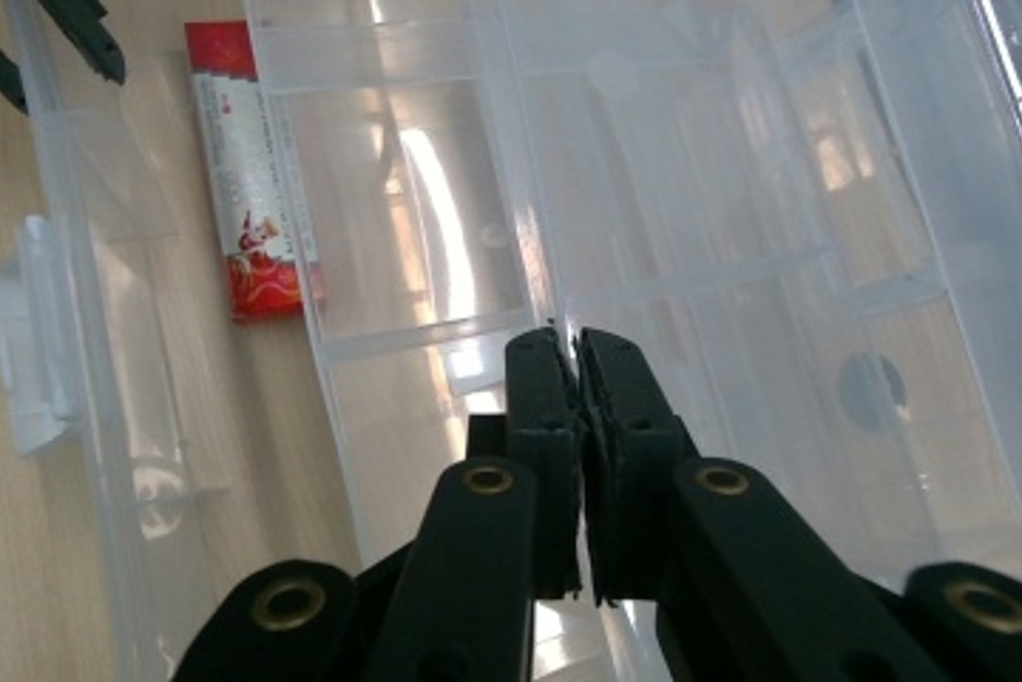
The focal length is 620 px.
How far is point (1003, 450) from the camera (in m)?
0.342
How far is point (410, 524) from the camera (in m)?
0.285
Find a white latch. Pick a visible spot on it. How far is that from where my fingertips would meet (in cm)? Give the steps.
Where the fingertips would meet: at (561, 388), depth ≈ 11.2 cm
White latch: at (38, 274), depth ≈ 18.2 cm
Ahead = object depth - fingertip depth = 18.2 - 11.2 = 7.0 cm
Right of the fingertips ≈ -15.0 cm
Down from the fingertips ≈ -2.9 cm
Distance = √(ahead² + right² + down²) = √(7.0² + (-15.0)² + (-2.9)²) = 16.8 cm
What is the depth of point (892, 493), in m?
0.321
